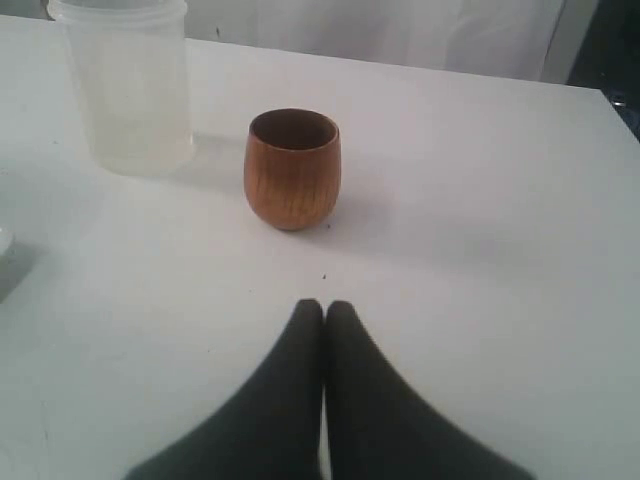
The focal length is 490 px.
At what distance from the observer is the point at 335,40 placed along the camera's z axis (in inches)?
31.41

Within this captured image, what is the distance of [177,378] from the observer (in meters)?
0.273

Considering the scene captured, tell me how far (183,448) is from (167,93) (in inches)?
15.26

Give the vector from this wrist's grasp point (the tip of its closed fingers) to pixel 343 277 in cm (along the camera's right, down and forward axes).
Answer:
(1.6, 0.8, 22.7)

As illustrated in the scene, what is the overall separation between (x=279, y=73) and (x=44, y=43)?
0.330 metres

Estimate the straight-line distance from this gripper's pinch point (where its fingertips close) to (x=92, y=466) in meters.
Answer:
0.176

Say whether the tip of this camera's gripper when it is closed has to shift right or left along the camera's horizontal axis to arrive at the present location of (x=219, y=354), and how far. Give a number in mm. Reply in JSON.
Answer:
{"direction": "left", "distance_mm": 59}

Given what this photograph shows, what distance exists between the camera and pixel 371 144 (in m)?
0.513

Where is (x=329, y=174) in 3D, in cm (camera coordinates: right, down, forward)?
(0.8, -3.2, 35.8)

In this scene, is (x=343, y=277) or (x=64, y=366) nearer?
(x=64, y=366)

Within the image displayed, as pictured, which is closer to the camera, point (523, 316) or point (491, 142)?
point (523, 316)

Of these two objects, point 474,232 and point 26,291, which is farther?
point 474,232

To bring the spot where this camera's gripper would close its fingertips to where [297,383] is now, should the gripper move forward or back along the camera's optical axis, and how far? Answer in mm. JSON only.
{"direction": "back", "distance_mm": 40}

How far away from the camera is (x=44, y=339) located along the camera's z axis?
28.9 cm

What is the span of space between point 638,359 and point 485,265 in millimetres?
108

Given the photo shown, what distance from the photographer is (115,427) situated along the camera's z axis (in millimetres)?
249

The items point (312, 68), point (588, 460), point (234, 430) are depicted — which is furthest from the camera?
point (312, 68)

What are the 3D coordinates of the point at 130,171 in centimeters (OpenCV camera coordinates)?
(-16.4, -4.1, 43.3)

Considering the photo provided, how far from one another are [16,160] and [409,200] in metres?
0.349

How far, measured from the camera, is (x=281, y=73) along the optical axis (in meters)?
0.661

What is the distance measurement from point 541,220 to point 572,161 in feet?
0.420

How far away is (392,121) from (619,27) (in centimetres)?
53.7

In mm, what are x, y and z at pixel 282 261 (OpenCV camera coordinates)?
(-26, 31, 357)

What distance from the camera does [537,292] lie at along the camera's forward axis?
0.346 m

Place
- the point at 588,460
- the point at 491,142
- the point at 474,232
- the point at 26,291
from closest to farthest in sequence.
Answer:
1. the point at 588,460
2. the point at 26,291
3. the point at 474,232
4. the point at 491,142

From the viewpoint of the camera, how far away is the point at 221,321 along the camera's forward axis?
0.308 metres

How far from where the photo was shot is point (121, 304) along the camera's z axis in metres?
0.314
